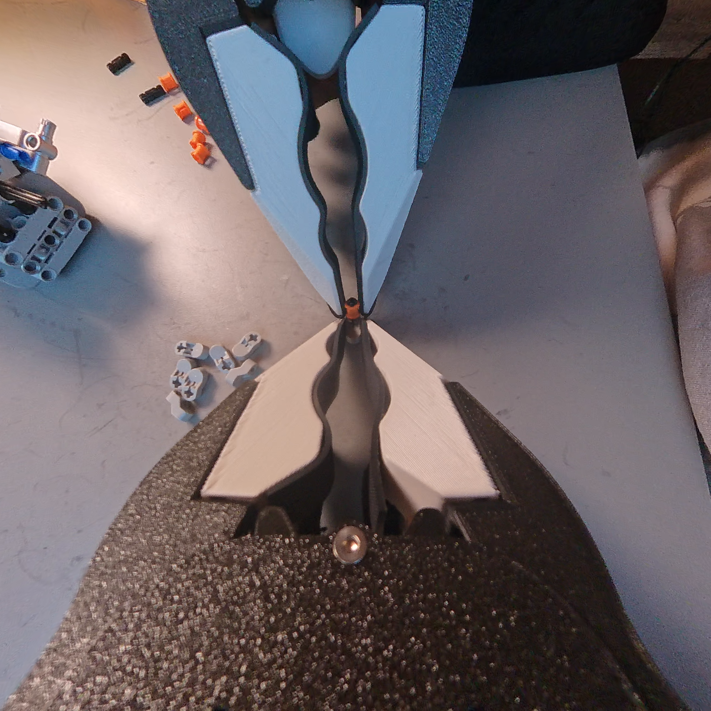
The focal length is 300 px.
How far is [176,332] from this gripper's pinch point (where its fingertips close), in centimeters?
9.4

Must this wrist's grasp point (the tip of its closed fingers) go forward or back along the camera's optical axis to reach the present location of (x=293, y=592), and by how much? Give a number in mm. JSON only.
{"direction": "back", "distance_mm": 106}

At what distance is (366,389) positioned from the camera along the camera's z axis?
0.486ft

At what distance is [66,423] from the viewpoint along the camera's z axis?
5.75 inches

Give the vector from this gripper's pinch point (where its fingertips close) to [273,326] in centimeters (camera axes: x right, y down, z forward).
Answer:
(-4.3, -0.1, 0.4)

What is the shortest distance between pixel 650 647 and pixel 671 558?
0.036 meters

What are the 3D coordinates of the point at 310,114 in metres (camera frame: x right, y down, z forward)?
(-0.016, -0.085, 0.106)

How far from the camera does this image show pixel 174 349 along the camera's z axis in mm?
154

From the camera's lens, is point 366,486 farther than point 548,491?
Yes

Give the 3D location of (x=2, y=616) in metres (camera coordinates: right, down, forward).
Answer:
(-0.151, 0.112, 0.127)

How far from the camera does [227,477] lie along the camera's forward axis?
6.7 centimetres

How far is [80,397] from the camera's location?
14.9cm

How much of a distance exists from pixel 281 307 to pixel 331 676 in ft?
0.466

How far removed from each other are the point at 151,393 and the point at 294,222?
0.362 ft

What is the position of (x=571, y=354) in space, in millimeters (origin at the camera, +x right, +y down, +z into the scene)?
(109, -1, 150)

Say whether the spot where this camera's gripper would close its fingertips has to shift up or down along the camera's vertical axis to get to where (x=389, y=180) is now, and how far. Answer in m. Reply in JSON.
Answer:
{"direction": "up", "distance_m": 0.050}

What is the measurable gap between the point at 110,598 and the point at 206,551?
0.015 metres

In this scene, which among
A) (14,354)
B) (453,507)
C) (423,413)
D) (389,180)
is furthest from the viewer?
(14,354)

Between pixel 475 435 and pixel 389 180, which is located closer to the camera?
pixel 475 435

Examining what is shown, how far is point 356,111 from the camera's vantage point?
99mm

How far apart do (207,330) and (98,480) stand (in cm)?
8.5

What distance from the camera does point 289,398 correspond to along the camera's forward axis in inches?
3.53

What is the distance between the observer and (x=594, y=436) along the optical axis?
0.141 metres

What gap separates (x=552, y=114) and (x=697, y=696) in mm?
291

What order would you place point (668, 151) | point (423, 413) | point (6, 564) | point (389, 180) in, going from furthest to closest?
point (668, 151) > point (6, 564) > point (389, 180) > point (423, 413)

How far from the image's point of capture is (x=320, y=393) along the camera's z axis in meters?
0.097
